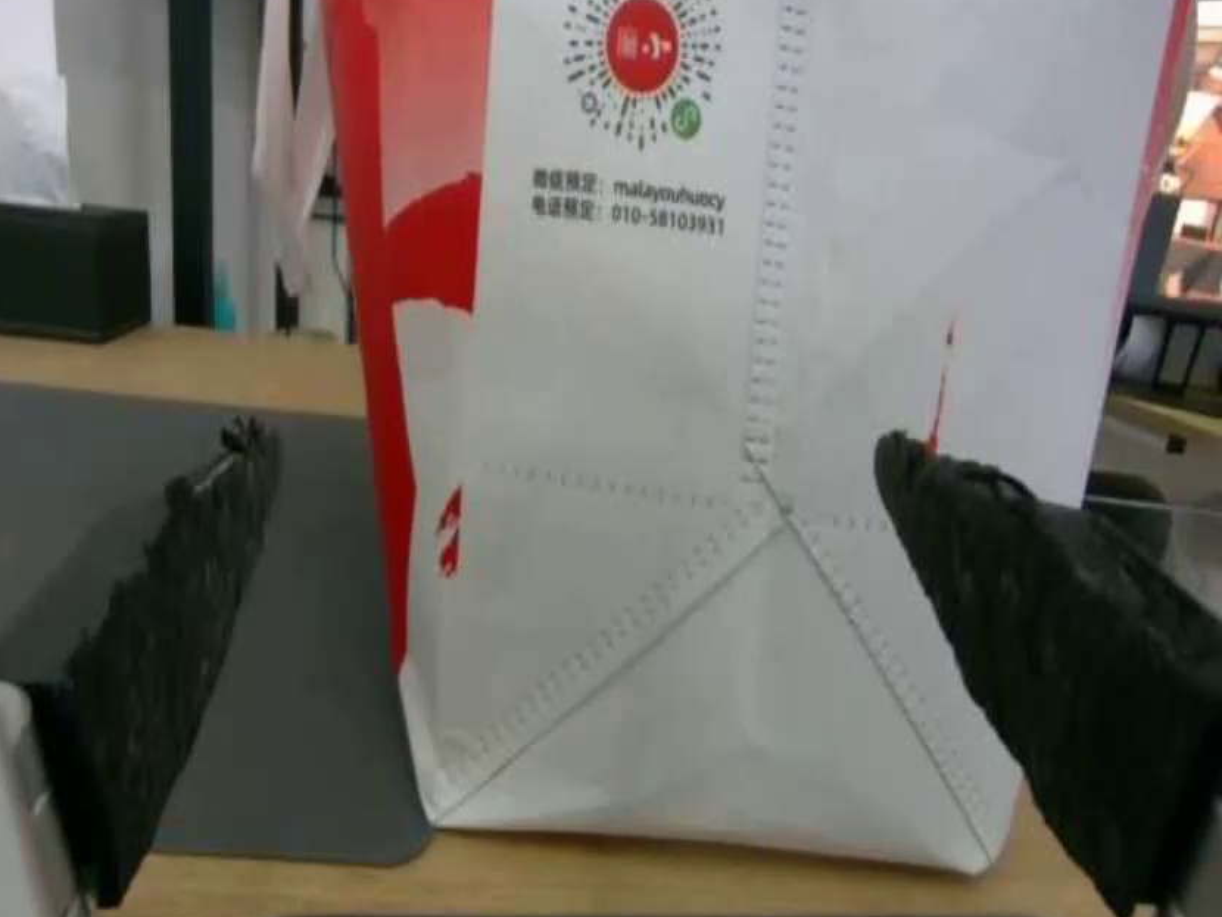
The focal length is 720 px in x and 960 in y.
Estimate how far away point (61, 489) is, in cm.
46.0
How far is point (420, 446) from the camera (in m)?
0.233
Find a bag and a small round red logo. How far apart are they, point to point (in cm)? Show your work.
Bag: pixel (723, 202), depth ~ 20.7 cm
Small round red logo: pixel (641, 40), depth ~ 20.5 cm
Gap in the image plane ~ 4.2 cm
Depth gap = 20.7 - 20.5 = 0.2 cm
Straight-line distance = sqrt(gap in the image plane**2 + depth gap**2) = sqrt(4.2**2 + 0.2**2) = 4.2 cm
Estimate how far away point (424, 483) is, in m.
0.233
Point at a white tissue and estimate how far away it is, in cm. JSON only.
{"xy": [8, 121], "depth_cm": 71.7}
